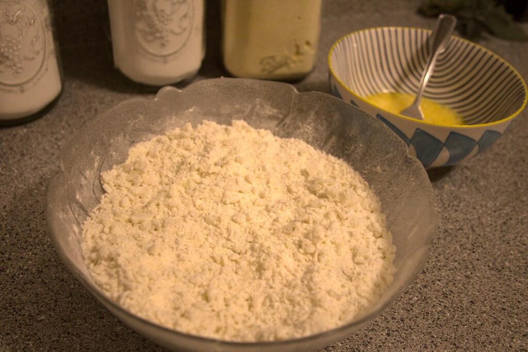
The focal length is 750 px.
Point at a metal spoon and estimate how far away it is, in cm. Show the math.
Position in the image: (434, 51)
Edges: (411, 116), (448, 15)
Apparent size = √((448 - 411)² + (116 - 15)²) = 108 px
Actual size ≈ 10.5 cm
Depth = focal length · actual size / apparent size = 750 · 10.5 / 108 = 72.9 cm
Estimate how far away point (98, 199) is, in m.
0.57
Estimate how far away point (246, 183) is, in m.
0.58
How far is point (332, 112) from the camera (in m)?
0.64
